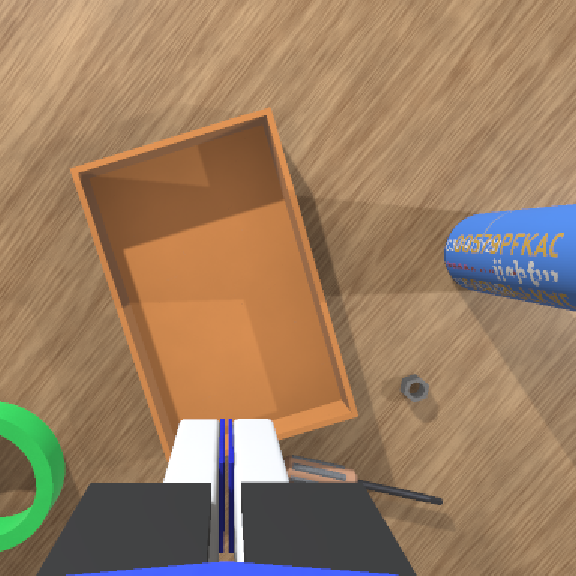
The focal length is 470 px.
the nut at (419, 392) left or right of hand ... Right
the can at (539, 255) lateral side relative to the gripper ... Right
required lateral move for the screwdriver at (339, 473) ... Right
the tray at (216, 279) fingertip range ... 201 millimetres
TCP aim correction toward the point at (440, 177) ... Right 146 millimetres; up 104 millimetres
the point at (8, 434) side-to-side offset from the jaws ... Left 144 millimetres
